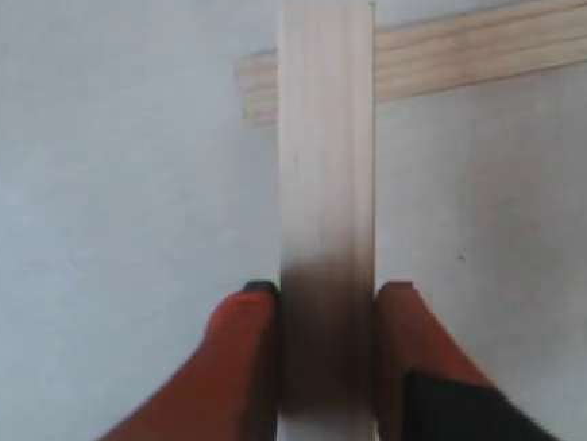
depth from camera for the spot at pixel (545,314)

I'd say 18.7 cm.

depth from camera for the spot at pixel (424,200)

I'd say 18.5 cm.

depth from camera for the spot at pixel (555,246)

I'd say 18.5 cm.

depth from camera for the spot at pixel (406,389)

I'd say 8.3 cm.

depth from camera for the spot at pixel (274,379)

I'd say 8.6 cm.

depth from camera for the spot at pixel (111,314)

I'd say 19.0 cm.

